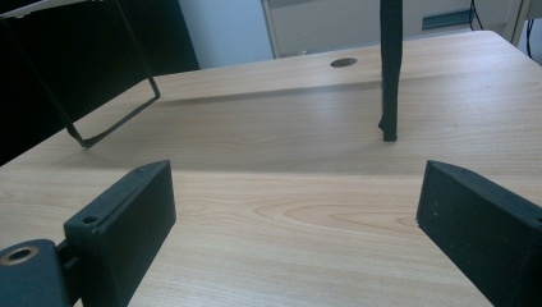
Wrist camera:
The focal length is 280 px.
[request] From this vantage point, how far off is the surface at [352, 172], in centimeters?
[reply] roughly 24.3 cm
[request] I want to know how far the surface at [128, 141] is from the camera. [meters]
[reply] roughly 0.405 m
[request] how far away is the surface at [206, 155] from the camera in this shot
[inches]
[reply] roughly 12.6 in
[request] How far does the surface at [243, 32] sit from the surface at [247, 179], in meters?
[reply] roughly 1.721 m
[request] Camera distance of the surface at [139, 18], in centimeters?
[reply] roughly 143.2 cm
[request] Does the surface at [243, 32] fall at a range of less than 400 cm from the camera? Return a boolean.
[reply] true
